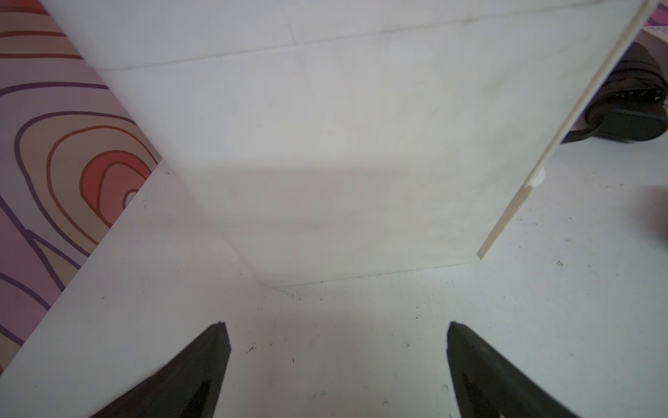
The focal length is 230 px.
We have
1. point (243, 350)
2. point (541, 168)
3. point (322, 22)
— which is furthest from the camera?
point (243, 350)

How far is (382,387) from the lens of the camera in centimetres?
14.1

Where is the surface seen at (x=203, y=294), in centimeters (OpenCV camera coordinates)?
(-10.7, 6.7, 18.9)

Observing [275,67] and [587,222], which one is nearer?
[275,67]

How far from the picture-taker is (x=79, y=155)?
276 mm

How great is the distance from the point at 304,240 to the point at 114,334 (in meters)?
0.169

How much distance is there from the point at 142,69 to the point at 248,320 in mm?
156

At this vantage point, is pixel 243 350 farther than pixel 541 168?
Yes

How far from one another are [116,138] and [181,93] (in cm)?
35.0

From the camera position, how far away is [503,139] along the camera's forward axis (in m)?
0.098

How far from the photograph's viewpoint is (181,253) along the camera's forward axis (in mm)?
216

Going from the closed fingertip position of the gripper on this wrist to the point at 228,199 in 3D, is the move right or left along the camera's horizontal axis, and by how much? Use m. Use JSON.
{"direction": "left", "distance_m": 0.051}

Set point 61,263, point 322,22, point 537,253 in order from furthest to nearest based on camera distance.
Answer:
1. point 61,263
2. point 537,253
3. point 322,22

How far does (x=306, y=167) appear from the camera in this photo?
0.101 meters

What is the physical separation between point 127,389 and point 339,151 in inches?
7.93

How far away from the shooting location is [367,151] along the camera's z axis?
0.097 metres

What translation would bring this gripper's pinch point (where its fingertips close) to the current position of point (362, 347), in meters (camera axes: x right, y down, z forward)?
(0.018, 0.038, 0.060)

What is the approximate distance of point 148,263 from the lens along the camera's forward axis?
21.3 centimetres

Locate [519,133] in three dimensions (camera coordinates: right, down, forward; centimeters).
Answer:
(7.7, -2.8, 9.7)

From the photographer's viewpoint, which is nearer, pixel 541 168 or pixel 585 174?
pixel 541 168

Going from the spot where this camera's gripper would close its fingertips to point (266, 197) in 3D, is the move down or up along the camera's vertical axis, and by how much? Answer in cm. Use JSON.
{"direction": "up", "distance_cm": 5.4}

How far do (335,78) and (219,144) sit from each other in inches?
1.98

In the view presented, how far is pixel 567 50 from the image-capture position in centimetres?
7.5

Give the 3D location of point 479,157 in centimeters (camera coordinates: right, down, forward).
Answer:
(6.4, -2.0, 10.4)

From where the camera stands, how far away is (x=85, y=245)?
27.9 cm

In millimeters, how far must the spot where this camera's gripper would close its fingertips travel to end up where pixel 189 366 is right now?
51

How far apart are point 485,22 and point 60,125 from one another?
0.400 metres
